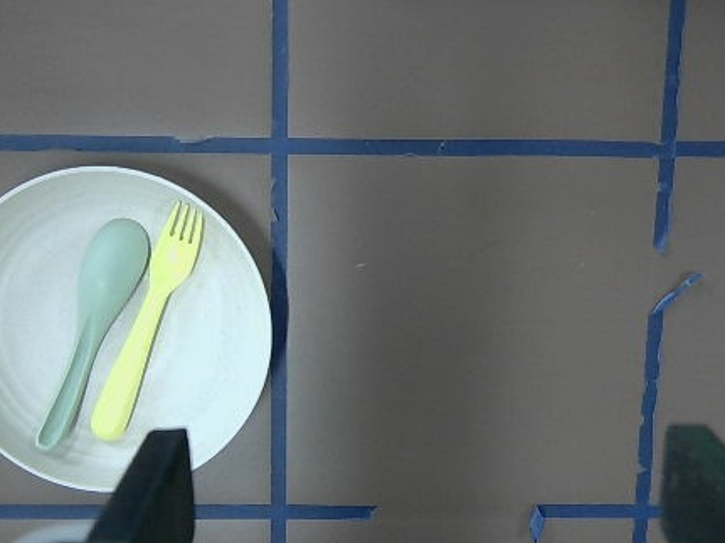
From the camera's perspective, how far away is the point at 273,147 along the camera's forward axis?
1.562 feet

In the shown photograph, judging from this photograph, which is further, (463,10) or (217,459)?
(217,459)

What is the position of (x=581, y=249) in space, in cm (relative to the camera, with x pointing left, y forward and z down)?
(-13.6, 48.8, -1.4)

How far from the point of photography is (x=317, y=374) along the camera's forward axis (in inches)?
19.70

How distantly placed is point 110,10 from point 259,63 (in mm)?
92

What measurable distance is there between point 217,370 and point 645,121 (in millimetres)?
305

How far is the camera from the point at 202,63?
46.7cm

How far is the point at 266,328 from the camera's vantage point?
0.483 metres

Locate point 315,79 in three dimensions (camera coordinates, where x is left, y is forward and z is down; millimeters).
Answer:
(28, 469, -115)

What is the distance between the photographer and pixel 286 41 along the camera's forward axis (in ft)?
1.526

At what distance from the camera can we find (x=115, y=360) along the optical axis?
497 mm

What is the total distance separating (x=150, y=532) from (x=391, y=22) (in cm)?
39.5

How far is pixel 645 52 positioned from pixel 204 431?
35.6 centimetres

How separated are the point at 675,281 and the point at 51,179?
38.9 centimetres

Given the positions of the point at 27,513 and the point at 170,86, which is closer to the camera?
the point at 170,86

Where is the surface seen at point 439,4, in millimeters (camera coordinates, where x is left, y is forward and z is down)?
(-46, 462, -158)

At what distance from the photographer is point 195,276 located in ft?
1.599

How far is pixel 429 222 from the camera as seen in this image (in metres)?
0.484

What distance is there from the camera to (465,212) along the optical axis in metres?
0.484

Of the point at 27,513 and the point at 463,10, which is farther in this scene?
the point at 27,513

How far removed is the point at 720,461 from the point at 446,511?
0.410m
